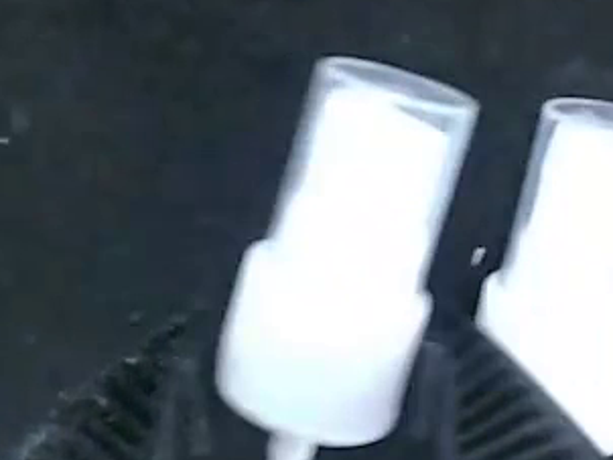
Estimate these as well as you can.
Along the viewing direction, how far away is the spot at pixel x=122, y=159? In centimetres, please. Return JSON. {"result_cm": 12.4}
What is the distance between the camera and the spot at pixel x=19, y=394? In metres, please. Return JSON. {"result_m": 0.143}
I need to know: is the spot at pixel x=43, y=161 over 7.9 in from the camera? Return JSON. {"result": false}
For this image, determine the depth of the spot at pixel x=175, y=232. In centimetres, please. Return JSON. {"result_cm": 12.8}
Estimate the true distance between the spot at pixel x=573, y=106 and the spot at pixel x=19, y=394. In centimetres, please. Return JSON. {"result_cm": 9.2}
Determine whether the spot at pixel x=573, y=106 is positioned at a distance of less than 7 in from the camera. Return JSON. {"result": true}
